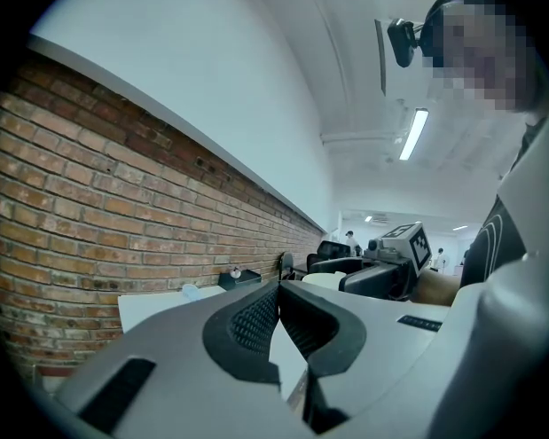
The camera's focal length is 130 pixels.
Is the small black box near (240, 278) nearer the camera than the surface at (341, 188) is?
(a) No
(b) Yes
b
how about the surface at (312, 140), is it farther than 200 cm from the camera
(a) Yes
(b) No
b
